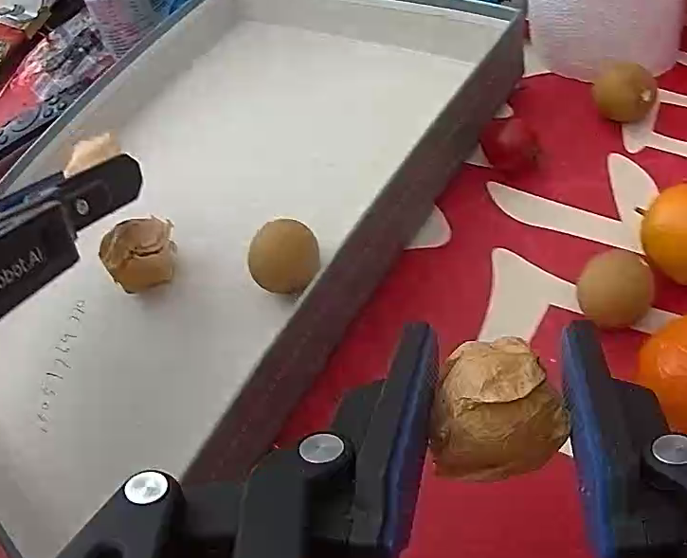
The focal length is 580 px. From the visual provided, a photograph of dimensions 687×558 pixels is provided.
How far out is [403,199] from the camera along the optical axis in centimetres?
19.9

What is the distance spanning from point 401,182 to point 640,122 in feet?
0.38

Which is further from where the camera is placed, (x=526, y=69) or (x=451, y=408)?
(x=526, y=69)

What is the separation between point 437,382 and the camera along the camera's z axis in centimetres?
11.2

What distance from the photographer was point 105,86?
0.30 m

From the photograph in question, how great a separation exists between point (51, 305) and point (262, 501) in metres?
0.23

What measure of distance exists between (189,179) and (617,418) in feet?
0.78

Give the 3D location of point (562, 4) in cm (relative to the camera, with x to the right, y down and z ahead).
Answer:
(9.0, -11.8, 21.7)

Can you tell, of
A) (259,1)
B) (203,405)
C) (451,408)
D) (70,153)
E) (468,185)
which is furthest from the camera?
(259,1)

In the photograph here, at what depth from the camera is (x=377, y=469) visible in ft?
0.27

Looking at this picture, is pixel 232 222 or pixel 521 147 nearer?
pixel 521 147

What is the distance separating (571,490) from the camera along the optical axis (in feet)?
0.51

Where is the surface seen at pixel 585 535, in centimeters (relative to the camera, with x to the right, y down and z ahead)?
(6.3, 7.6, 14.6)

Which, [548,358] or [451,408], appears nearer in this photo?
[451,408]

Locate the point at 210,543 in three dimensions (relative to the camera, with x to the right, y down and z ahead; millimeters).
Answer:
(-20, 37, 75)

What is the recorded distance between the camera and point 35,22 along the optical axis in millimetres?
454

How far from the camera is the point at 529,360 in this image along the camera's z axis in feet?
0.34

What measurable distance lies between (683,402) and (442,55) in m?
0.20

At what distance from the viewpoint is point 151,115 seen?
322 mm

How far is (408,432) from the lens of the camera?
8.8 centimetres

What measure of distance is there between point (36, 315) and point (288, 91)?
0.565ft

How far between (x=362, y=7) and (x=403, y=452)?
0.846 feet

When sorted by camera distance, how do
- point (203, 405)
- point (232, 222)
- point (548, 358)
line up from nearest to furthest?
1. point (548, 358)
2. point (203, 405)
3. point (232, 222)
